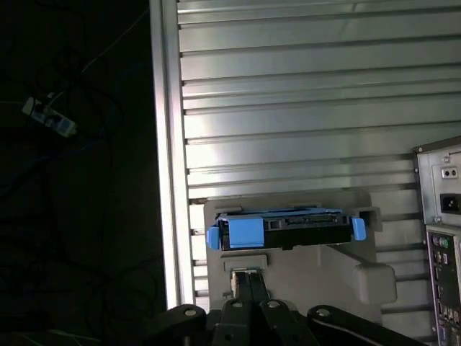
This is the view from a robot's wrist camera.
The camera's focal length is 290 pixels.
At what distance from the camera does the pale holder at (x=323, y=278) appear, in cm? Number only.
36.2
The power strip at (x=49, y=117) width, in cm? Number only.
7.6
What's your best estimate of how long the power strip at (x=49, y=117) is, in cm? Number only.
23.5
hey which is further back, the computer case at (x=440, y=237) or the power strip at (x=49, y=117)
power strip
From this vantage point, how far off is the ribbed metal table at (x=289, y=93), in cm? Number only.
38.0
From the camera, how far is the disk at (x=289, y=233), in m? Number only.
0.217
